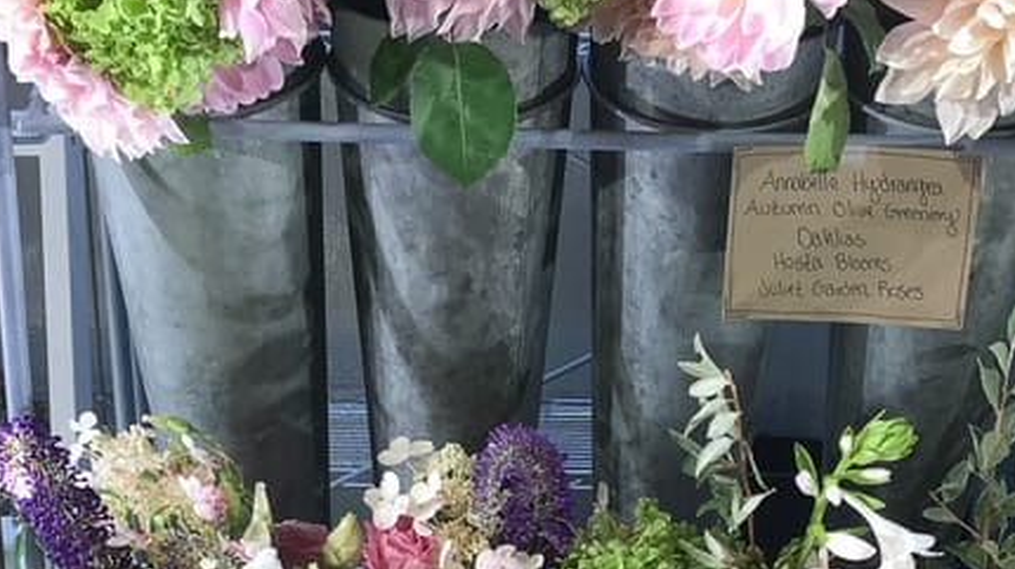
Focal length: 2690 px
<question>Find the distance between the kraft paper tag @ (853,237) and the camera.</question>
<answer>45 inches.</answer>
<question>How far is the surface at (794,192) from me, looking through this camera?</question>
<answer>45 inches.</answer>
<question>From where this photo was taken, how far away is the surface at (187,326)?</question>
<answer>47 inches.</answer>
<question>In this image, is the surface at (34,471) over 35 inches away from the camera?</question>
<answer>Yes.</answer>
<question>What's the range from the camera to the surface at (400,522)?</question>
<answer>46 inches.</answer>
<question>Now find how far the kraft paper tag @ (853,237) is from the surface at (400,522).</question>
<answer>9 inches.</answer>
